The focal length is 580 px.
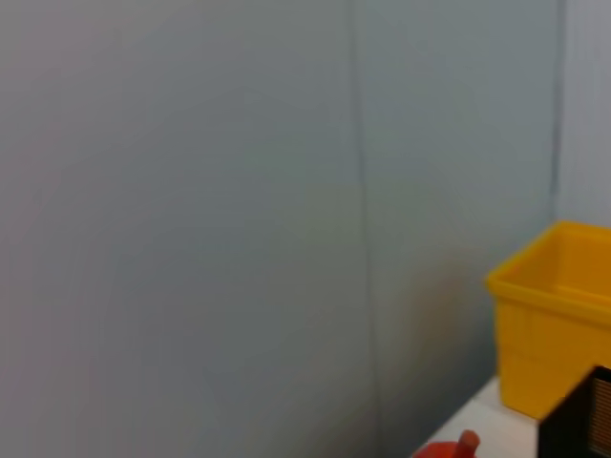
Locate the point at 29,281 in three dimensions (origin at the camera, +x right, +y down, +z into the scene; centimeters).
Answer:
(-11.6, 2.2, 25.1)

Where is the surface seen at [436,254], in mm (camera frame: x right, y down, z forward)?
(123, 21, 519)

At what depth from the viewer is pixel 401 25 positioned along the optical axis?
41.6 cm

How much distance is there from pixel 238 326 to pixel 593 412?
0.218 meters

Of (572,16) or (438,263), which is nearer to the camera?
(438,263)

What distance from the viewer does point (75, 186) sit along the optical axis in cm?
25.9

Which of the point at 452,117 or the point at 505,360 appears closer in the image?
the point at 505,360

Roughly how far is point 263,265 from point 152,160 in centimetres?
10.3

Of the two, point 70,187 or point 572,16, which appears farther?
point 572,16

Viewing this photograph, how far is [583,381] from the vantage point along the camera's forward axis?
0.327m

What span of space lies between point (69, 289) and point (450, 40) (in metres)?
0.355

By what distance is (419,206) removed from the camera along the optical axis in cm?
48.0

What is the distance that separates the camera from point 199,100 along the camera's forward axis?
0.298m

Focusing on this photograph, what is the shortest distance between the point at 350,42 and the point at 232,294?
0.178 m

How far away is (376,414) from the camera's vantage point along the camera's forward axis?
1.596ft

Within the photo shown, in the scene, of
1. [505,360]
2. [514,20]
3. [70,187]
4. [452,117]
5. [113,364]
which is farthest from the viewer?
[514,20]

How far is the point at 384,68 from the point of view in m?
0.409

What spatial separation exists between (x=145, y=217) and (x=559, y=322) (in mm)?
286

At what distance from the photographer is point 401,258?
0.472 m

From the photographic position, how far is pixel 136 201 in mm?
282

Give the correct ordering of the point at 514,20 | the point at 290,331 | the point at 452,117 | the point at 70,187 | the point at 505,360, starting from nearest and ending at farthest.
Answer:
1. the point at 70,187
2. the point at 290,331
3. the point at 505,360
4. the point at 452,117
5. the point at 514,20

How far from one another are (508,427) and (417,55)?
29.3 cm

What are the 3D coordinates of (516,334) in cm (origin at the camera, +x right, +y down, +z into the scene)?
(15.9, 7.6, 43.0)
